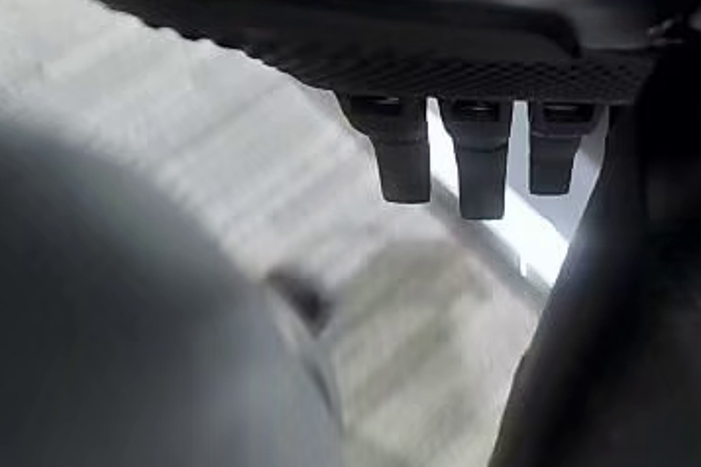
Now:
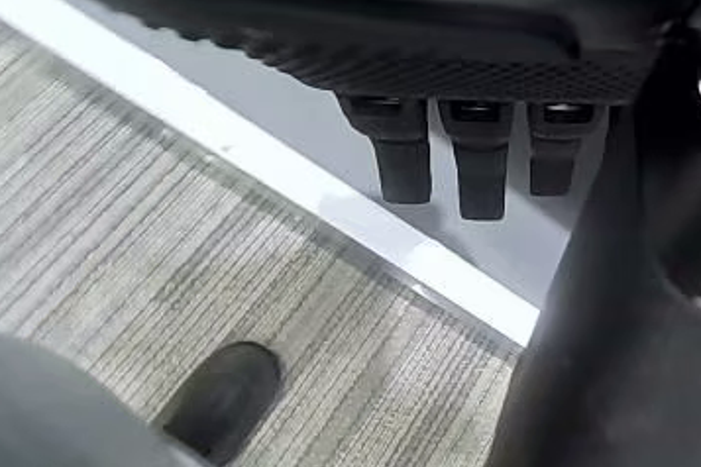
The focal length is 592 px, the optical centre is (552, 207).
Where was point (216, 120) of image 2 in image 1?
hidden
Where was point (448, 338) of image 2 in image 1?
[515, 305]
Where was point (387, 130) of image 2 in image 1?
on the gripper
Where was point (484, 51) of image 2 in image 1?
on the gripper
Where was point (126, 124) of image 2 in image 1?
hidden
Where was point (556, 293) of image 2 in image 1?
on the gripper
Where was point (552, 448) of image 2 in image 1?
on the gripper
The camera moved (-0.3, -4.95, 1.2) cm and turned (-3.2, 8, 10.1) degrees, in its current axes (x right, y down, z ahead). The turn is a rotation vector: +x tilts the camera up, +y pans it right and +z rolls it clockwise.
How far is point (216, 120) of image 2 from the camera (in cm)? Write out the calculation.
Same point in image 1: hidden, so can't triangulate
Depth by eye ≈ 43.7 cm
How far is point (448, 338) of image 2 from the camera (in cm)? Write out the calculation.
Same point in image 1: (515, 305)
Lens distortion: small
With the camera's turn undone = (515, 305) rotated by (3.2, -8, -10.1) degrees = (447, 285)
Shift in y = 285 − 338 = -53 px
Pixels from centre = 285 − 207 = 78 px
Depth = (focal length × move down − pixels from centre × move ahead) / shift = (592 × (-4.95) − 78 × 1.2) / (-53) = (-2930.4 − 93.6) / (-53) = -3024 / (-53) = 57.1 cm
